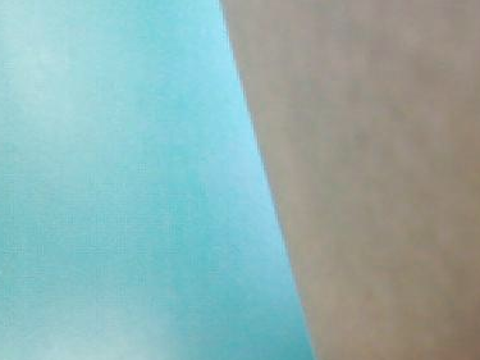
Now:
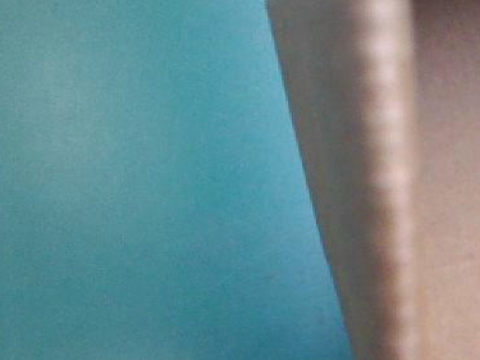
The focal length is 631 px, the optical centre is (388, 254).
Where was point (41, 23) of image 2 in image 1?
out of view
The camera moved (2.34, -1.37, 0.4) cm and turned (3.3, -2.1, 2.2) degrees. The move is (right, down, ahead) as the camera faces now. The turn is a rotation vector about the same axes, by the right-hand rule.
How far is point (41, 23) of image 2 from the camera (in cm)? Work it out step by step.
Match in image 1: out of view, so can't triangulate
Depth by eye ~ 33.2 cm
